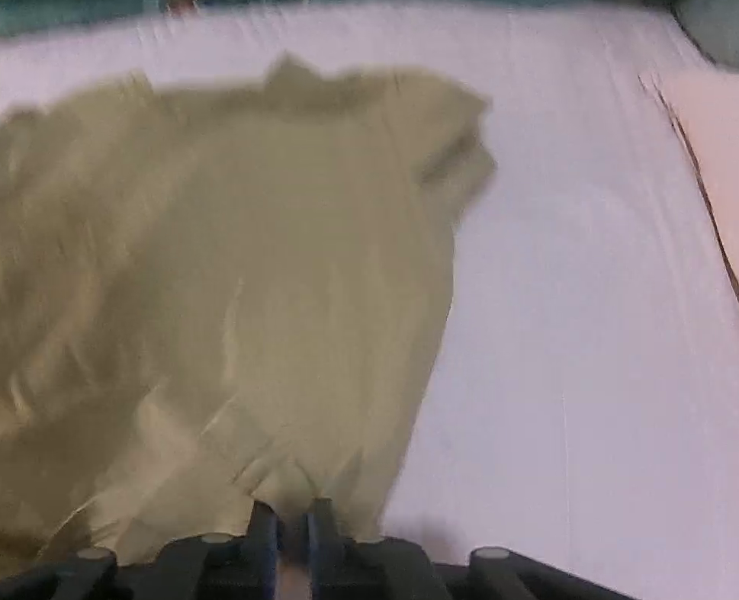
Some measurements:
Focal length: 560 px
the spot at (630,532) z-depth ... 35.2 centimeters
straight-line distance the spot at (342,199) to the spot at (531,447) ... 24.4 centimeters
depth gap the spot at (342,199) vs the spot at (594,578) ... 13.0 centimeters
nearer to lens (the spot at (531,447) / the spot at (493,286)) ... the spot at (531,447)
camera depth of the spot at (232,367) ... 39.4 centimeters
